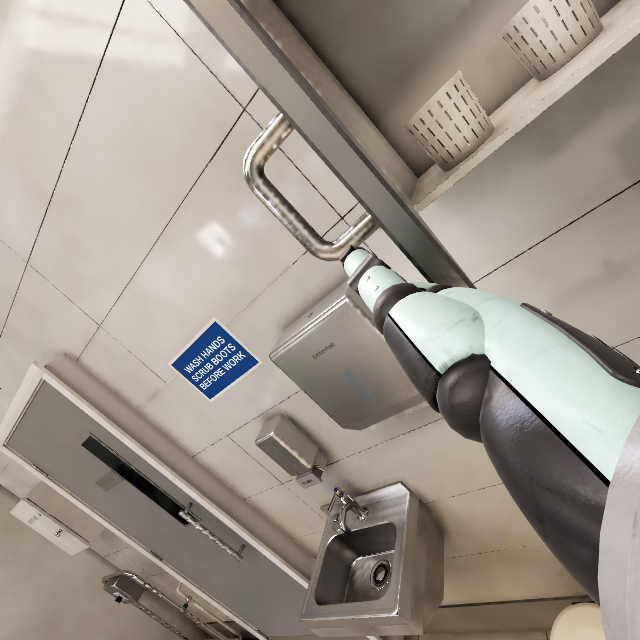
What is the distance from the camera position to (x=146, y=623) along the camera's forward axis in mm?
2531

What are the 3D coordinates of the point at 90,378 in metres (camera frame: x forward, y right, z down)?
(1.382, -0.886, 0.226)

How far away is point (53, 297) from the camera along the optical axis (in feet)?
4.00

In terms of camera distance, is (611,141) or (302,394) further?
(302,394)

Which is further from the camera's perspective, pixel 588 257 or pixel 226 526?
pixel 226 526

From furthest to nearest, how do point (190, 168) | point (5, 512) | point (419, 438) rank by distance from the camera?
point (5, 512) → point (419, 438) → point (190, 168)

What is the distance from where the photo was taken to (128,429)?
138.2 cm

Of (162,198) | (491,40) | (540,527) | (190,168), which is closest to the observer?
(540,527)

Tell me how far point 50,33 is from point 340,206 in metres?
0.72

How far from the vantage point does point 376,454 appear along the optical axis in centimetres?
115.4

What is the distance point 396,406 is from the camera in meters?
0.87

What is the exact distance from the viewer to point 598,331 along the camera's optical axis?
2.475 ft

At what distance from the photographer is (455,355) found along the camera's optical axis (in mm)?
78

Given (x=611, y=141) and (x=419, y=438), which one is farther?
(x=419, y=438)

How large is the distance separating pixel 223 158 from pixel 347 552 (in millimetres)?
1342

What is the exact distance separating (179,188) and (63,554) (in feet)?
9.28

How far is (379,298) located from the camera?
0.357ft

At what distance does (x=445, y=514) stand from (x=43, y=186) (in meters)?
1.58

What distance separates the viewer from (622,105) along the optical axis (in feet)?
1.85

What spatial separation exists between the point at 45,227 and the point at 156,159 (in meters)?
0.49

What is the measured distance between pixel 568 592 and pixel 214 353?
1.45 metres

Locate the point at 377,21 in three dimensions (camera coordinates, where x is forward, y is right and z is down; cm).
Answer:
(58.7, 9.4, -49.0)

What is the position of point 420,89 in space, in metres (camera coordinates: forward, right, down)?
(0.617, 0.173, -0.397)
